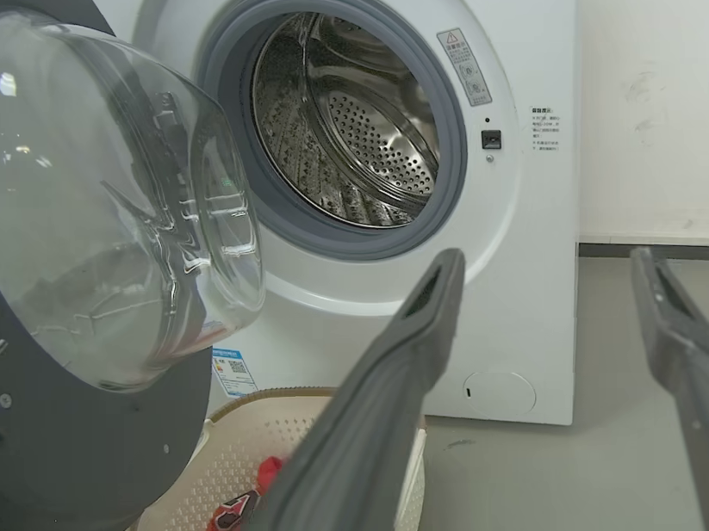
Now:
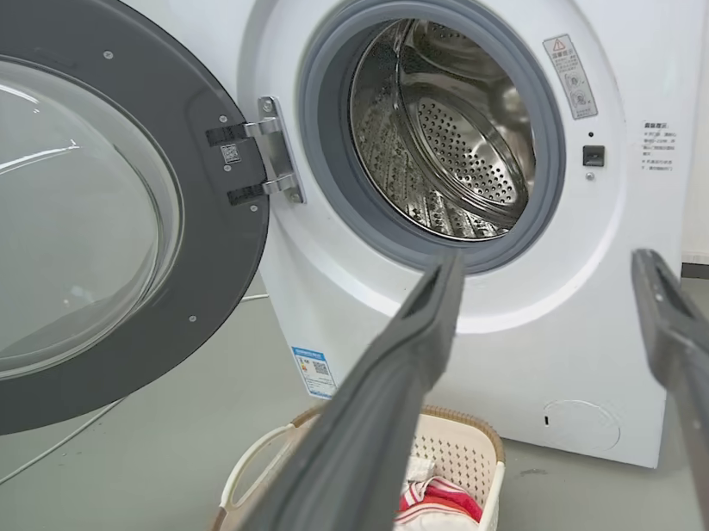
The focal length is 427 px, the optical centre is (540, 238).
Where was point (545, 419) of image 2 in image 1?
[467, 391]
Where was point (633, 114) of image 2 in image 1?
[522, 101]
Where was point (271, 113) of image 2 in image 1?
[168, 105]
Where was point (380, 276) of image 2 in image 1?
[295, 268]
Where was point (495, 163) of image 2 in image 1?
[412, 154]
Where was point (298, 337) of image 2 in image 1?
hidden
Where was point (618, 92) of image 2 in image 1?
[507, 81]
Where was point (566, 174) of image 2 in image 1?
[468, 158]
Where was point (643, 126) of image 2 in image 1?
[531, 111]
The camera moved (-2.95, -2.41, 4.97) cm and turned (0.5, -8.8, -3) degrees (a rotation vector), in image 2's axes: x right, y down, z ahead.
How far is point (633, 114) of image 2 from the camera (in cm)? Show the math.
Same point in image 1: (522, 101)
Lens distortion: small
Corrected for the turn = (522, 101) rotated by (-0.5, 8.8, 3) degrees = (595, 105)
Shift in x = 595 − 633 = -38 px
Pixels from centre = 595 − 540 = 55 px
Depth = (focal length × move right − pixels from centre × move ahead) ÷ shift = (427 × (-2.95) − 55 × 4.97) ÷ (-38) = (-1259.65 − 273.35) ÷ (-38) = -1533 ÷ (-38) = 40.3 cm
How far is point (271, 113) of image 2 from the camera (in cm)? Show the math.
Same point in image 1: (168, 105)
Lens distortion: too large to triangulate
Depth by eye ≈ 53.9 cm
